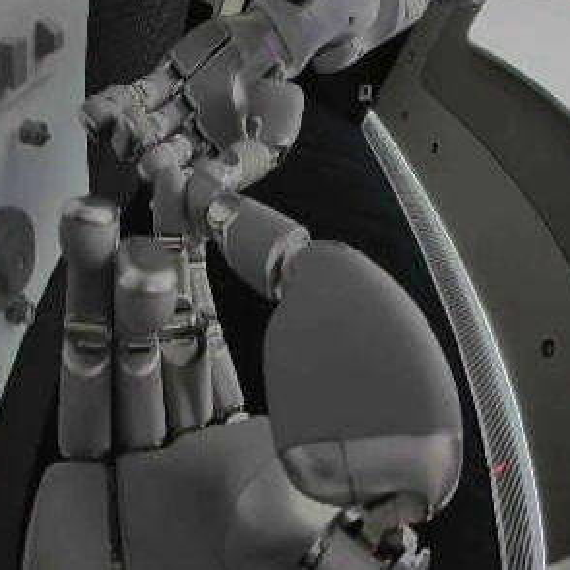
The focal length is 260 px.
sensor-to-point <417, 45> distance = 1.97 m
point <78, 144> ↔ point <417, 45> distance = 2.91 m
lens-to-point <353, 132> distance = 2.42 m
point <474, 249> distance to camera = 1.43 m
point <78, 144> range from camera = 0.19 m
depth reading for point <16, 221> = 0.11 m
